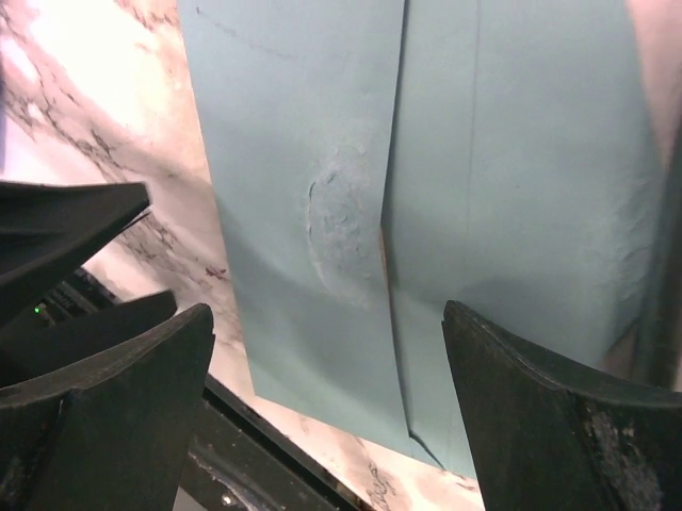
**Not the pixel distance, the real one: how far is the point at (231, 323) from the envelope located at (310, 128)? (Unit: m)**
I get 0.118 m.

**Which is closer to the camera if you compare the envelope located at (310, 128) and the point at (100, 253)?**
The envelope located at (310, 128) is closest.

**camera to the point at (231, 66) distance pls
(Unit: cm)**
15.6 cm, roughly.

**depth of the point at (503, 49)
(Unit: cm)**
It's 11.4 cm away.

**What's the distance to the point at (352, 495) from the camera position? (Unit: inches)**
Roughly 9.7 in.

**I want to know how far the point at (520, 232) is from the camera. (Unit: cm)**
Depth: 13.2 cm.

